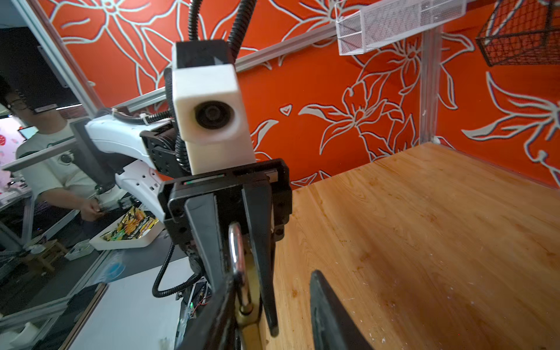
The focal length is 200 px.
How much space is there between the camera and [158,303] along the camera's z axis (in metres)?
0.484

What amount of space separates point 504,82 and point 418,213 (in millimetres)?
366

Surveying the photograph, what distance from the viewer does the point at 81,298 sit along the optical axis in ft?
1.843

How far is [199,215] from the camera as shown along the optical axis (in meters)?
0.128

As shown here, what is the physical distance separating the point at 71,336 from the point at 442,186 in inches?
39.15

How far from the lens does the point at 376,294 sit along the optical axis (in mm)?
358

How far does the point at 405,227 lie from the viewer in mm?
452

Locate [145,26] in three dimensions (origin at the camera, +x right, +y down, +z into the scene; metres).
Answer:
(-0.346, -0.360, 0.530)

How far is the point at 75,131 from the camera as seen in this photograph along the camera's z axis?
0.339 m

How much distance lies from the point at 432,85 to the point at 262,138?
1.954ft

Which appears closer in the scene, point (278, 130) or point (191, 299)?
point (191, 299)

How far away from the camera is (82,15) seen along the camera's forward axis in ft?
1.663

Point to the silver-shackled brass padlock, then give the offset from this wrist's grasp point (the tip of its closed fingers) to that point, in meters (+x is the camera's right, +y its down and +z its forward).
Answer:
(235, 251), offset (-0.018, -0.010, 0.008)

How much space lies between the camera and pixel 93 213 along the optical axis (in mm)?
1097

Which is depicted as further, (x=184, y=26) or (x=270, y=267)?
(x=184, y=26)

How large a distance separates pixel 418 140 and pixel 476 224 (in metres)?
0.432

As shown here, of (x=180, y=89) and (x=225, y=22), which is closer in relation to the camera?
(x=180, y=89)

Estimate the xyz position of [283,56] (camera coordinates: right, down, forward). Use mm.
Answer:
(30, -319, 594)
